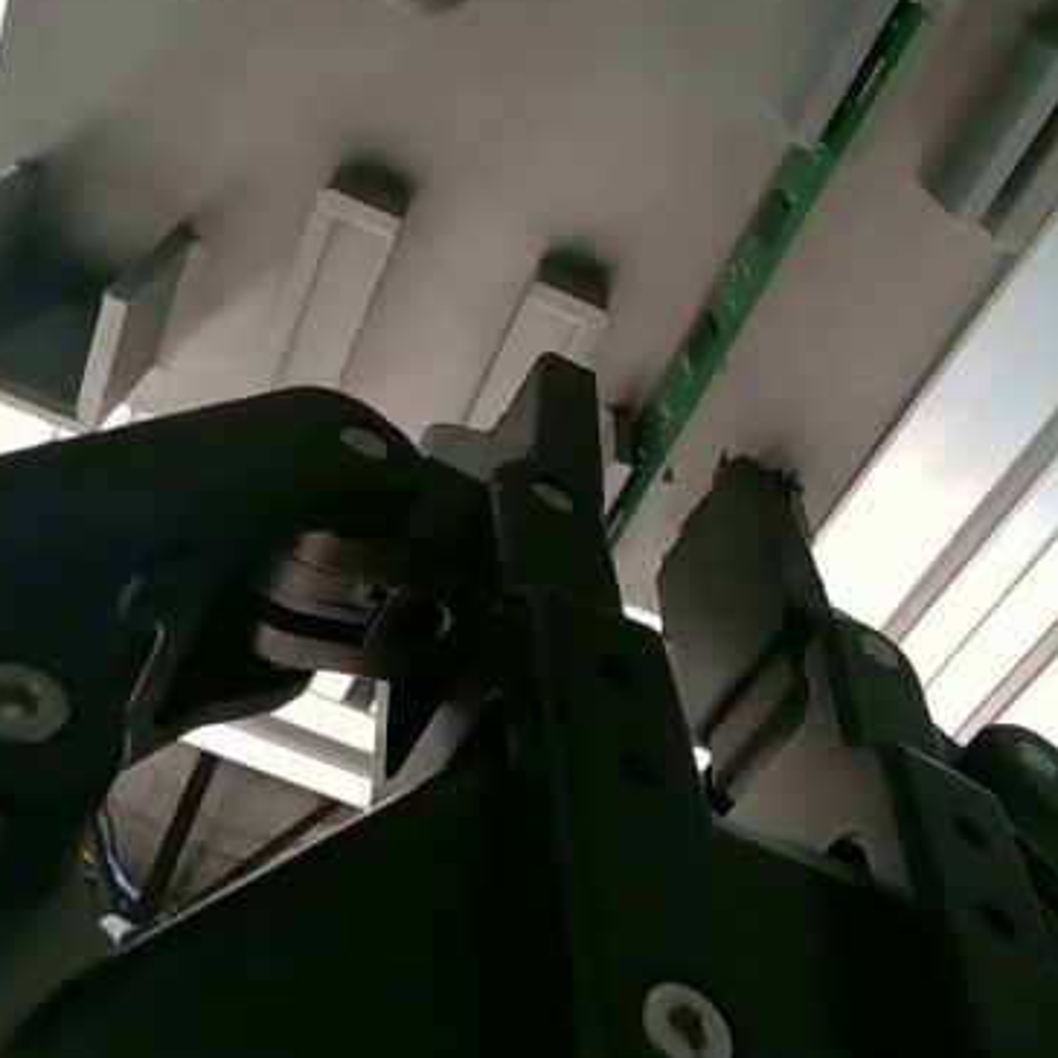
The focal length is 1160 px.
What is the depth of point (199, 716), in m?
0.100
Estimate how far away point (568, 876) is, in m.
0.072
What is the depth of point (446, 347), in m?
0.262
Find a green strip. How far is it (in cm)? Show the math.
Pixel: (809, 167)
Edge pixels: (637, 461), (907, 3)
Apparent size = sqrt((907 - 637)^2 + (461 - 3)^2) = 532 px
Real size ≈ 10.5 cm
Depth = focal length * real size / apparent size = 1160 * 10.5 / 532 = 22.9 cm
